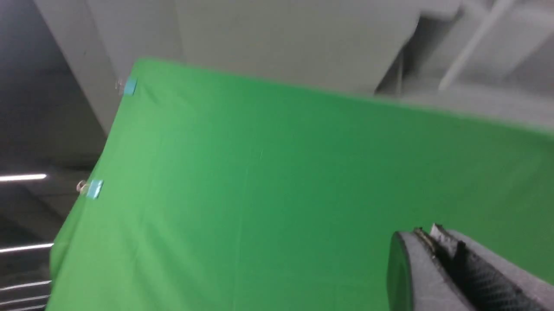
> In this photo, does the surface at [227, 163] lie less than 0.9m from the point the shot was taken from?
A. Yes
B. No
A
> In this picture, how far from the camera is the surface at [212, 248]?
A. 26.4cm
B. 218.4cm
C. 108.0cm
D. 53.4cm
D
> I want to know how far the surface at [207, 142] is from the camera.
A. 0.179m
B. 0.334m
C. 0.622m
C
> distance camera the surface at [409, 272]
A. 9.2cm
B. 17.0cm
A
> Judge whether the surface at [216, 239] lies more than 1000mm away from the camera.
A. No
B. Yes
A
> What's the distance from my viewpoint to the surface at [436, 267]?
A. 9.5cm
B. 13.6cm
A
